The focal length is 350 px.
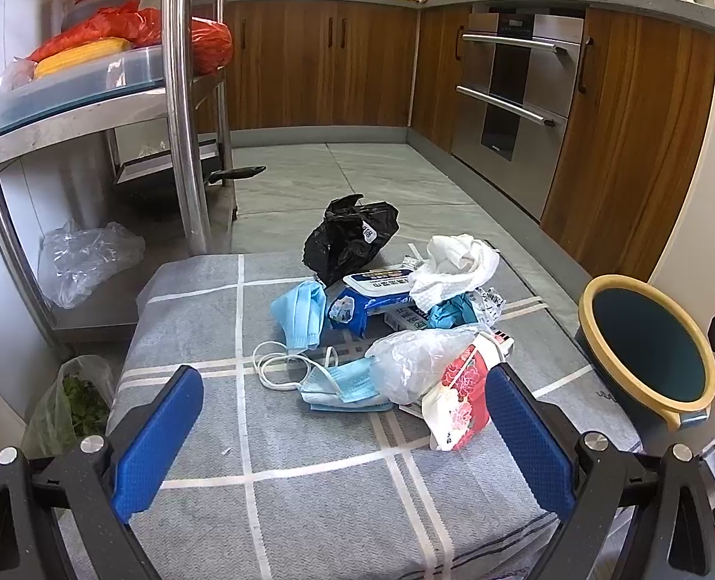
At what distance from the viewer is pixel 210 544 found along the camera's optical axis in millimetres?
187

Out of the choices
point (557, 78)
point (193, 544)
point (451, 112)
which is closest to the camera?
point (193, 544)

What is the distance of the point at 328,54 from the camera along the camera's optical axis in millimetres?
1365

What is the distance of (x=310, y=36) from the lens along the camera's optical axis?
4.238 feet

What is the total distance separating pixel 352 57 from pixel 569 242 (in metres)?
1.279

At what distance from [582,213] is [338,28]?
132.0 centimetres

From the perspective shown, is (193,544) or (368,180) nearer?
(193,544)

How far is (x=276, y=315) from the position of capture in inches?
13.66

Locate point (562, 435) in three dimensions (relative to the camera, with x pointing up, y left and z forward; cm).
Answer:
(-3.7, -5.1, 7.2)

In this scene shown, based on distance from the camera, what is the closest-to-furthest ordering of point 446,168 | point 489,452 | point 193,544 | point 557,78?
point 193,544, point 489,452, point 557,78, point 446,168

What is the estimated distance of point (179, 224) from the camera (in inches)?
29.20

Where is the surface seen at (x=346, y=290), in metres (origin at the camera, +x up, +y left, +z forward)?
(0.000, 0.012, 0.358)

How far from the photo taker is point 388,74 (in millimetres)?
1492

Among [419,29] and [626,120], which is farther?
[419,29]

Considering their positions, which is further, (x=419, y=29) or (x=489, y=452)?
(x=419, y=29)

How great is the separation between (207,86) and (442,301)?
0.491 meters

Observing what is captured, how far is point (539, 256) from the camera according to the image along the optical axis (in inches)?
36.51

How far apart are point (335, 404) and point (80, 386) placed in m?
0.371

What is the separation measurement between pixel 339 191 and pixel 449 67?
716 millimetres

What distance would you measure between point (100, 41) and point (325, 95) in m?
1.368

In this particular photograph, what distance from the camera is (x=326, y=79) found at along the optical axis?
1.445m

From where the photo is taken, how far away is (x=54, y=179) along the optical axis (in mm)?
515

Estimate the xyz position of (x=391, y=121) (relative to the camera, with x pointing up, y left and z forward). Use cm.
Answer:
(86.4, -18.0, 166.3)
